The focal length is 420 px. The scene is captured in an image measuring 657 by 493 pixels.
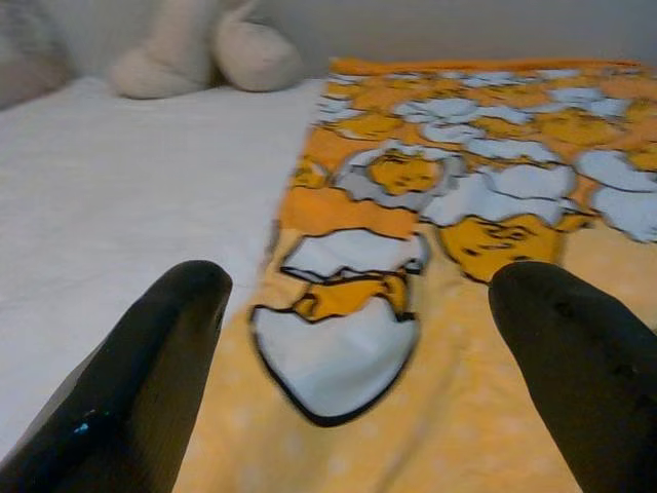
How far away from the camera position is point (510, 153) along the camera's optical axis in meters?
0.591

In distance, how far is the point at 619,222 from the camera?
16.71 inches

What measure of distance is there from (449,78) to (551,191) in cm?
56.9

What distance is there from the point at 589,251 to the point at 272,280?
11.65 inches

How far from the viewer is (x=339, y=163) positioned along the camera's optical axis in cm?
58.7

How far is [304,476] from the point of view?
0.687 feet

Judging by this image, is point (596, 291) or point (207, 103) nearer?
point (596, 291)

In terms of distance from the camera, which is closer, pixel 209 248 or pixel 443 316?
pixel 443 316

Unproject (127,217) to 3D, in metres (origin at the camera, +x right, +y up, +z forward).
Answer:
(-0.251, 0.035, 0.515)

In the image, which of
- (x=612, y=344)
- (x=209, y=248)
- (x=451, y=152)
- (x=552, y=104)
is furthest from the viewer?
(x=552, y=104)

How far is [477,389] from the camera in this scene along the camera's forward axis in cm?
26.6

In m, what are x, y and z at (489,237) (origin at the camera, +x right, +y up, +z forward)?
(0.156, 0.007, 0.407)

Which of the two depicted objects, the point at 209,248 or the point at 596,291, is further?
the point at 209,248

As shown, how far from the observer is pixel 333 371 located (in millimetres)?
264

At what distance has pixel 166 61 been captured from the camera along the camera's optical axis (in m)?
0.976

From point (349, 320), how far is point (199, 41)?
91.3 centimetres

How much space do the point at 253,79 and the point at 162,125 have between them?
0.260 metres

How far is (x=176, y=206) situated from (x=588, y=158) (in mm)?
555

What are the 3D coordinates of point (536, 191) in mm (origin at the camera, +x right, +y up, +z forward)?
(244, 63, 489)

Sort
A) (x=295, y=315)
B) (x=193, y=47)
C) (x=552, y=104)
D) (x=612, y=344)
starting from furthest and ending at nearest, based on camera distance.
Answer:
(x=193, y=47)
(x=552, y=104)
(x=295, y=315)
(x=612, y=344)

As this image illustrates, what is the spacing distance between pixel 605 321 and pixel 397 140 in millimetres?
615

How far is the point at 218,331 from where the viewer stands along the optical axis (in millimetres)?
100

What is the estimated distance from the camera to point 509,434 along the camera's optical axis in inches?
9.50
